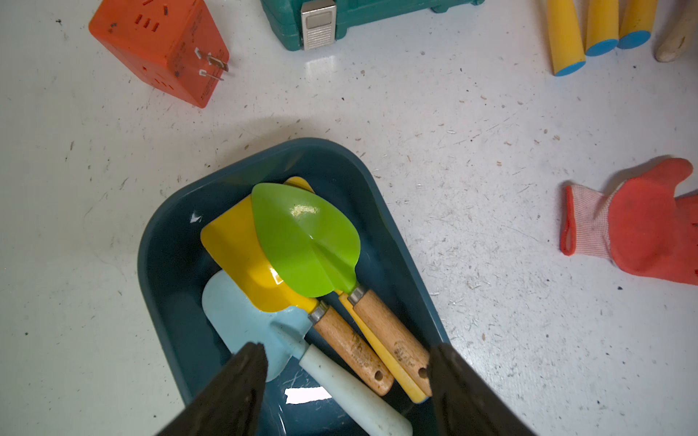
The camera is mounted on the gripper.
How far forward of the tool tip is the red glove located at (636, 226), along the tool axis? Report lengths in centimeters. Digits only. 16.0
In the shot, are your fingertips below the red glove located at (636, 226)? yes
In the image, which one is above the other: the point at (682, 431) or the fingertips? the fingertips
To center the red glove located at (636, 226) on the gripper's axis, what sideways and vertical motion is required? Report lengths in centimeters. right by 30.2, down by 3.5
